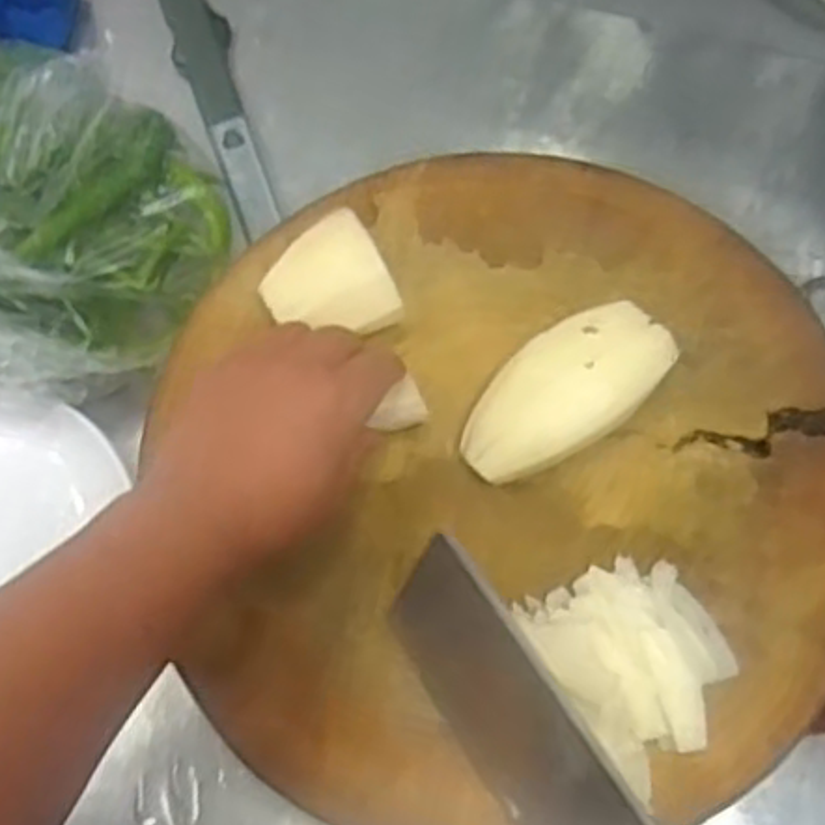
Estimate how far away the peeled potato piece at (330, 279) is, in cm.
57.8
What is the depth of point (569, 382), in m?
0.530
